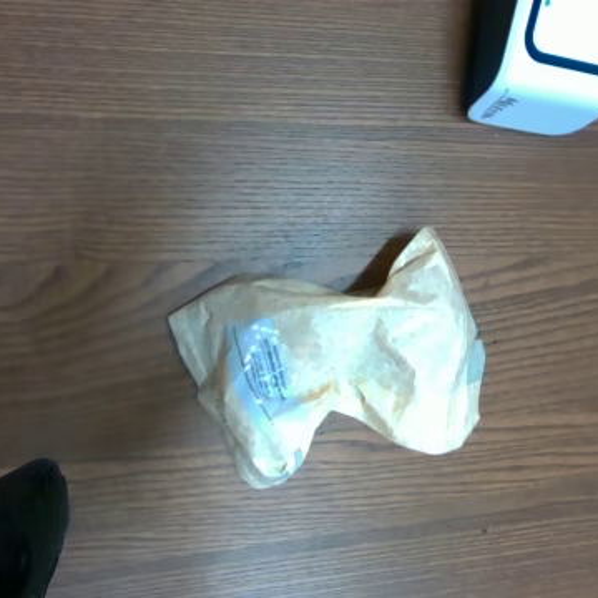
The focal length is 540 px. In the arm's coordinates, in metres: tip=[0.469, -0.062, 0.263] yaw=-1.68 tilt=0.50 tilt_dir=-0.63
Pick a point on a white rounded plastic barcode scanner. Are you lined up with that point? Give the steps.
White rounded plastic barcode scanner: pixel (557, 44)
Spot straight below the gripper: (240, 347)
Offset right in the picture ≈ 0.185 m
Offset up in the picture ≈ 0.184 m
Picture right, in the arm's axes = (cos(yaw), sin(yaw)) = (cos(-1.68), sin(-1.68)) = (-0.109, -0.994)
Picture up, in the arm's axes = (-sin(yaw), cos(yaw)) = (0.994, -0.109)
Move = offset right × picture right + offset up × picture up = 0.185 × (-0.109, -0.994) + 0.184 × (0.994, -0.109) = (0.163, -0.204) m
New position = tip + move = (0.469, -0.062) + (0.163, -0.204) = (0.632, -0.266) m
Length of the move = √(0.163² + (-0.204)²) = 0.261 m
Lined up (within 0.02 m)? 0.261 ≥ 0.02, so no
